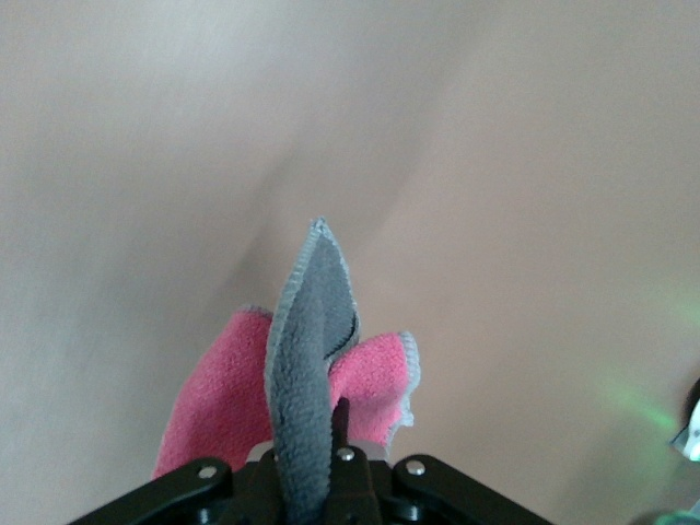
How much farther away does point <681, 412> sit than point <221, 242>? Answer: About 24.4 cm.
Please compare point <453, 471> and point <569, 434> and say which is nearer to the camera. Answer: Point <453, 471>.
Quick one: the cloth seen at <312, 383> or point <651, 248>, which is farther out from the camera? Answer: Point <651, 248>.
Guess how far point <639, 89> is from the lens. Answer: About 31.6 cm.
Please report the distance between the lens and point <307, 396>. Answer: About 10.8 cm.
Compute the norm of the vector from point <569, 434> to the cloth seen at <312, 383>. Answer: About 43.8 cm.
